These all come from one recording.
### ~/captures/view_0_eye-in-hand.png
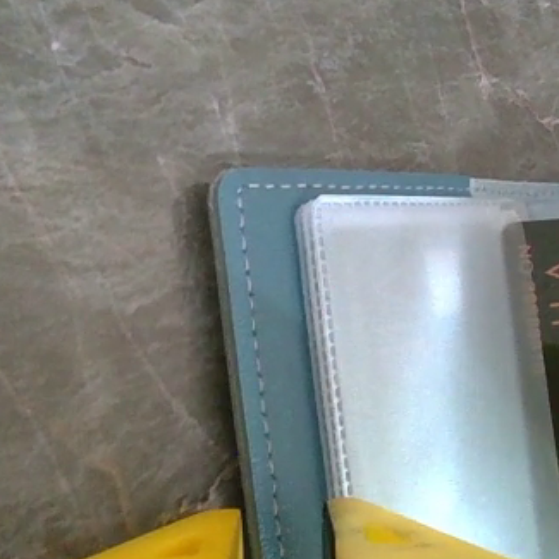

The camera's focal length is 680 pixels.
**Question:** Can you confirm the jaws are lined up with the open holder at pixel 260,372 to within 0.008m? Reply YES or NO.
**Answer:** NO.

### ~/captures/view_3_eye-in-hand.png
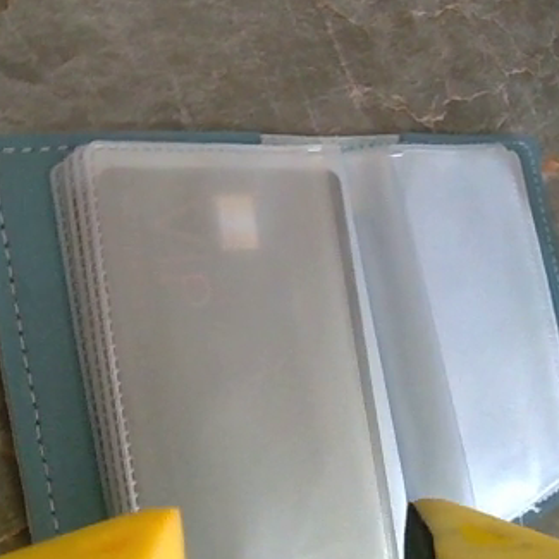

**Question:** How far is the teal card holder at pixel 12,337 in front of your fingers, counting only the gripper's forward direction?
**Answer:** Around 0.024m.

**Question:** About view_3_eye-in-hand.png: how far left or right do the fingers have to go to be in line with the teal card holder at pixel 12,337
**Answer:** Left 0.045m.

